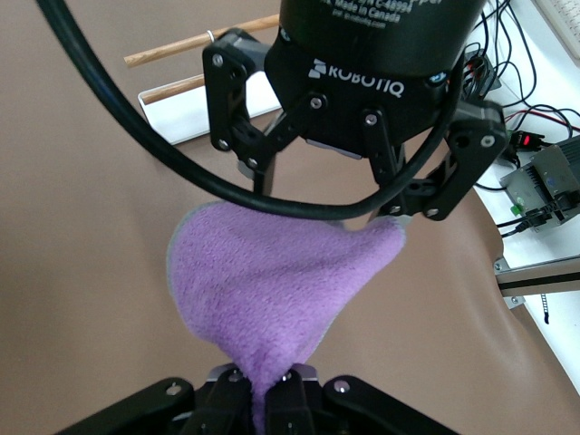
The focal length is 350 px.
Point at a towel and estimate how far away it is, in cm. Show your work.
Position in the image: (263, 281)
Opposite edges: (184, 218), (328, 327)
Span in pixels = √((328 - 184)² + (327 - 218)²) = 181 px
True span ≈ 7.6 cm
Distance from the camera = focal length × true span / span in pixels = 350 × 7.6 / 181 = 14.7 cm
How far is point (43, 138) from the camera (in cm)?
53.5
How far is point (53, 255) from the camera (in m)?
0.487
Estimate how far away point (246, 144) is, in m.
0.171
